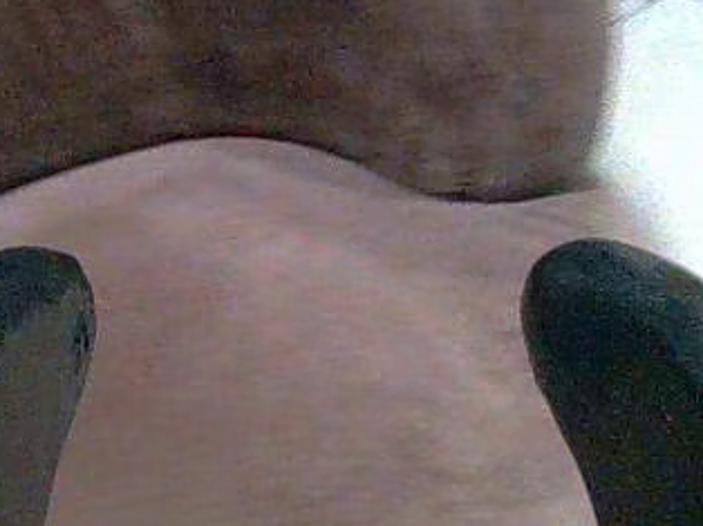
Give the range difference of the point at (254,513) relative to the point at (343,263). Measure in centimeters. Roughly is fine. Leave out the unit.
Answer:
-12
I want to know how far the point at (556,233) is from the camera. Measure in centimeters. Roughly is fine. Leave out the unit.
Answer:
61
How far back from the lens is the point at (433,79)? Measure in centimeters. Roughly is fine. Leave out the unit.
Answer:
57
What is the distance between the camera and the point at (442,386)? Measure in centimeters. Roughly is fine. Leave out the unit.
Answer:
51
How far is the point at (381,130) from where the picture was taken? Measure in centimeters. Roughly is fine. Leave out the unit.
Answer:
63
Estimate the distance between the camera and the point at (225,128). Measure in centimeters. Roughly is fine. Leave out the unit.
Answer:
73
